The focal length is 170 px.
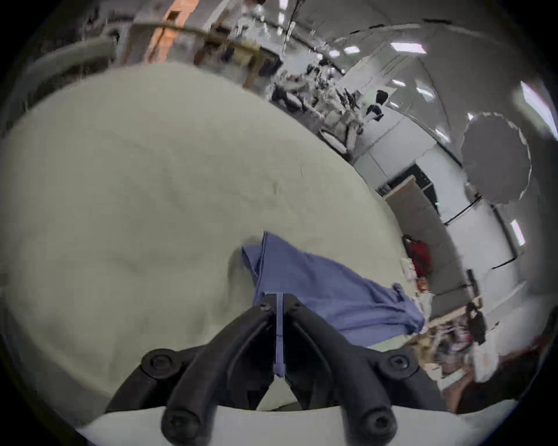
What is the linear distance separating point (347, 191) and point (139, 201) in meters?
0.66

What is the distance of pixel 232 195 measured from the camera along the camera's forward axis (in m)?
0.24

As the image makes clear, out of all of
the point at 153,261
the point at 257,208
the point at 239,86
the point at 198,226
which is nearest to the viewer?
the point at 153,261

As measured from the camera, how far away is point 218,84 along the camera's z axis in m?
0.54

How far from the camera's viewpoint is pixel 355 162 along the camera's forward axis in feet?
10.63

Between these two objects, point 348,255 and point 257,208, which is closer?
point 257,208

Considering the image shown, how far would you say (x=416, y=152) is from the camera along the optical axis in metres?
2.05

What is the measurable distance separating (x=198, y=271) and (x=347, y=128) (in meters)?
2.89

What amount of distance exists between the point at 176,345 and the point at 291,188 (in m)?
0.33

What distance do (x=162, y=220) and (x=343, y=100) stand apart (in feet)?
9.68

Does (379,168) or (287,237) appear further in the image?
(379,168)

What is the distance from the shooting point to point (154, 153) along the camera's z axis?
18.5cm

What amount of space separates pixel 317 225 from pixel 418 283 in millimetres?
954

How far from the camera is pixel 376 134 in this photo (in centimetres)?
285.8

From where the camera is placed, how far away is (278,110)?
0.78 metres

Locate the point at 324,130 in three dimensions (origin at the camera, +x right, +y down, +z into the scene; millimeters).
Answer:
(732, -1515, 2363)

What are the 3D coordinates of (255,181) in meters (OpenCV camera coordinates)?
(-0.043, -0.075, 0.288)

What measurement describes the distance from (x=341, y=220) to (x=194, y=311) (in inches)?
15.59

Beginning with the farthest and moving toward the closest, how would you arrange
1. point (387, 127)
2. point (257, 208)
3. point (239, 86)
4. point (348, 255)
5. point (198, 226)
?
point (387, 127) → point (239, 86) → point (348, 255) → point (257, 208) → point (198, 226)

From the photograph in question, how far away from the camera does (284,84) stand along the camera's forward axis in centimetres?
276.5

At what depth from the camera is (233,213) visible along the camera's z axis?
0.22 m

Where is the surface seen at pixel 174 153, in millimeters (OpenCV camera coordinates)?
(-162, -110, 210)
